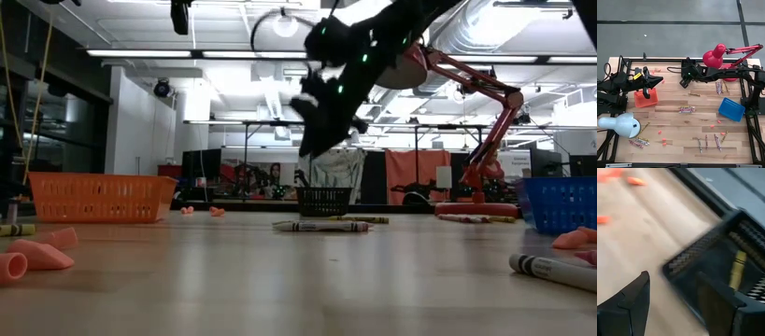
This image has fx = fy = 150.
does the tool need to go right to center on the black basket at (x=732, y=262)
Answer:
yep
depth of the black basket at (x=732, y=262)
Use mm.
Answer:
The depth is 238 millimeters.
